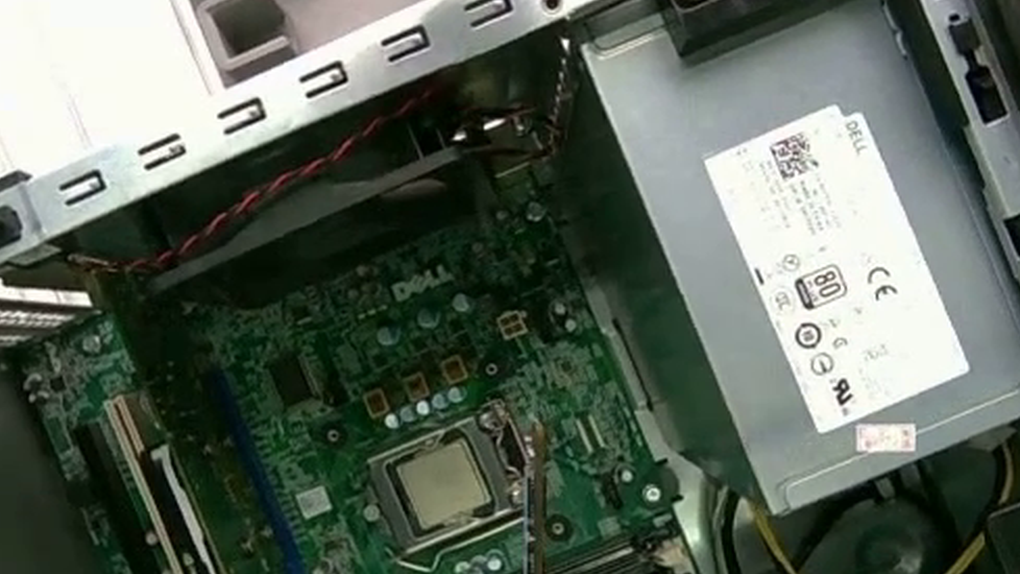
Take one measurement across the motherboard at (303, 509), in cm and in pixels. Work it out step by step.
Actual size ~ 24.3 cm
Endpoints: (104, 565), (634, 417)
Size in pixels = sqrt((634 - 104)**2 + (565 - 417)**2) = 550 px
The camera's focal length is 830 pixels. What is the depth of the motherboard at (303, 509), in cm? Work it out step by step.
Distance = focal length * actual size / size in pixels = 830 * 24.3 / 550 = 36.7 cm
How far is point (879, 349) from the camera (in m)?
0.21
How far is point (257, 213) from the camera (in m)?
0.22
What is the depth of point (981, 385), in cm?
21.2
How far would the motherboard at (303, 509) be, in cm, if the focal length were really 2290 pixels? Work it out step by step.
Distance = focal length * actual size / size in pixels = 2290 * 24.3 / 550 = 101.2 cm
